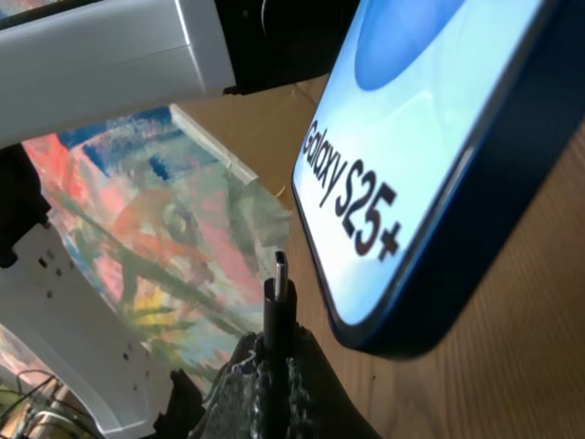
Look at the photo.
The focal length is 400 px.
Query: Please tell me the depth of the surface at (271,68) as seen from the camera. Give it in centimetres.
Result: The camera is 18.0 centimetres from the surface at (271,68).
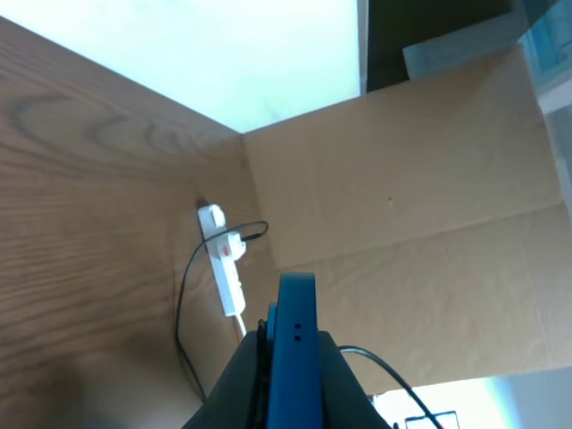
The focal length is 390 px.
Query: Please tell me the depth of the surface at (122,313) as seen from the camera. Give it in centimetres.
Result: The camera is 44.6 centimetres from the surface at (122,313).
